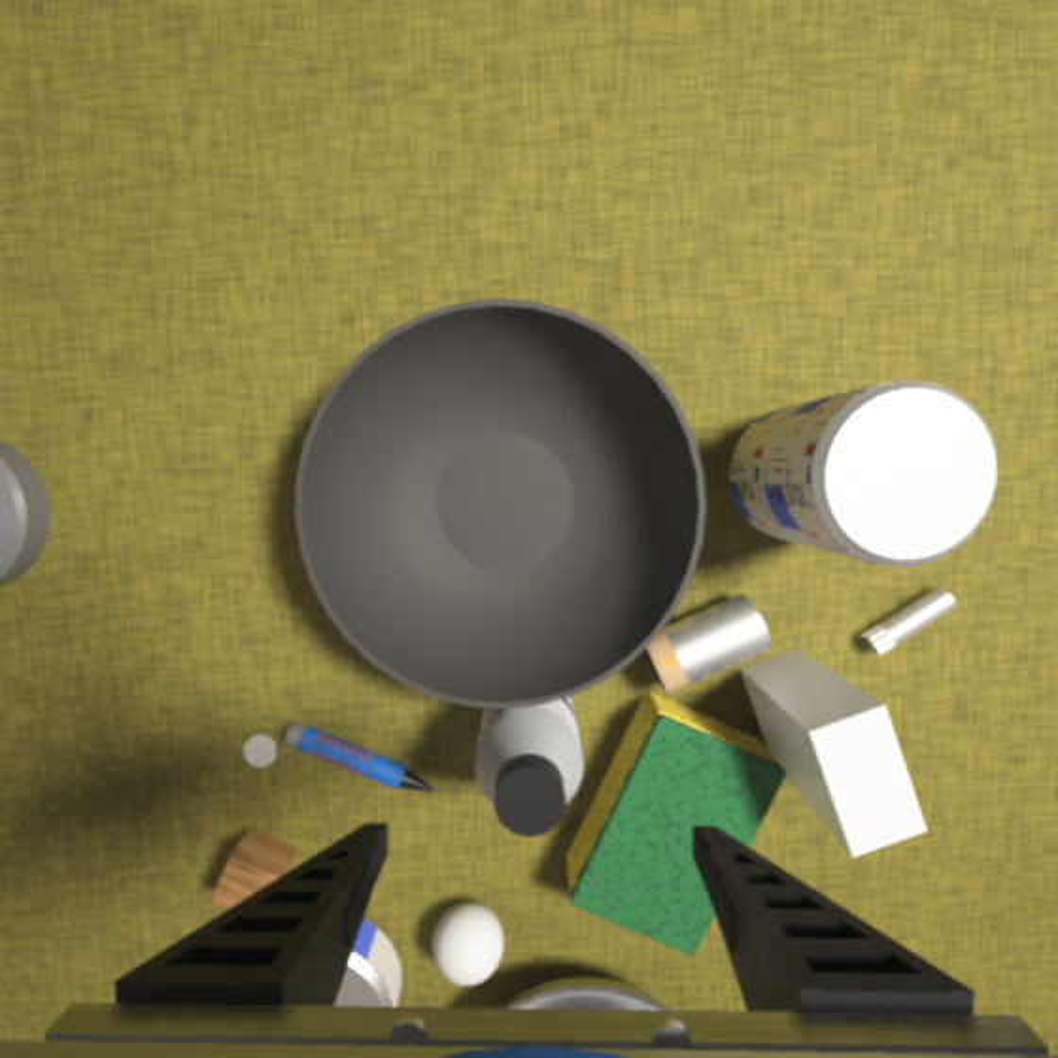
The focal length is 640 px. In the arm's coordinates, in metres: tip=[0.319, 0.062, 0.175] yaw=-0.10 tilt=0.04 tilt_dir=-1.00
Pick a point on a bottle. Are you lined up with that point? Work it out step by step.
Bottle: at (529, 764)
Spot straight below the gripper: (531, 626)
Gap right in the picture ≈ -0.001 m
Gap up in the picture ≈ -0.037 m
Picture right, in the arm's axes = (cos(yaw), sin(yaw)) = (cos(-0.10), sin(-0.10)) = (0.995, -0.100)
Picture up, in the arm's axes = (-sin(yaw), cos(yaw)) = (0.100, 0.995)
Move = gap right * picture right + gap up * picture up = -0.001 * (0.995, -0.100) + (-0.037) * (0.100, 0.995) = (-0.005, -0.037) m
Target = tip + move = (0.319, 0.062) + (-0.005, -0.037) = (0.314, 0.025) m
Length of the move = sqrt((-0.005)^2 + (-0.037)^2) = 0.037 m
Lined up (within 0.02 m)? 0.037 >= 0.02, so no
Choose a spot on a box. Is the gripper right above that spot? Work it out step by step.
Box: at (834, 750)
Spot straight below the gripper: (531, 626)
Gap right in the picture ≈ 0.131 m
Gap up in the picture ≈ -0.037 m
Picture right, in the arm's axes = (cos(yaw), sin(yaw)) = (cos(-0.10), sin(-0.10)) = (0.995, -0.100)
Picture up, in the arm's axes = (-sin(yaw), cos(yaw)) = (0.100, 0.995)
Move = gap right * picture right + gap up * picture up = 0.131 * (0.995, -0.100) + (-0.037) * (0.100, 0.995) = (0.127, -0.050) m
Target = tip + move = (0.319, 0.062) + (0.127, -0.050) = (0.446, 0.012) m
Length of the move = sqrt(0.127^2 + (-0.050)^2) = 0.136 m
Lined up (within 0.02 m)? 0.136 >= 0.02, so no
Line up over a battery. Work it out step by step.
Battery: at (707, 643)
Spot straight below the gripper: (531, 626)
Gap right in the picture ≈ 0.092 m
Gap up in the picture ≈ -0.006 m
Picture right, in the arm's axes = (cos(yaw), sin(yaw)) = (cos(-0.10), sin(-0.10)) = (0.995, -0.100)
Picture up, in the arm's axes = (-sin(yaw), cos(yaw)) = (0.100, 0.995)
Move = gap right * picture right + gap up * picture up = 0.092 * (0.995, -0.100) + (-0.006) * (0.100, 0.995) = (0.091, -0.015) m
Target = tip + move = (0.319, 0.062) + (0.091, -0.015) = (0.410, 0.047) m
Length of the move = sqrt(0.091^2 + (-0.015)^2) = 0.092 m
Lined up to begin with (within 0.02 m)? 0.092 >= 0.02, so no
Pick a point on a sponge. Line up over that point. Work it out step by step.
Sponge: at (656, 817)
Spot straight below the gripper: (531, 626)
Gap right in the picture ≈ 0.065 m
Gap up in the picture ≈ -0.096 m
Picture right, in the arm's axes = (cos(yaw), sin(yaw)) = (cos(-0.10), sin(-0.10)) = (0.995, -0.100)
Picture up, in the arm's axes = (-sin(yaw), cos(yaw)) = (0.100, 0.995)
Move = gap right * picture right + gap up * picture up = 0.065 * (0.995, -0.100) + (-0.096) * (0.100, 0.995) = (0.055, -0.102) m
Target = tip + move = (0.319, 0.062) + (0.055, -0.102) = (0.374, -0.040) m
Length of the move = sqrt(0.055^2 + (-0.102)^2) = 0.116 m
Lined up to begin with (within 0.02 m)? 0.116 >= 0.02, so no
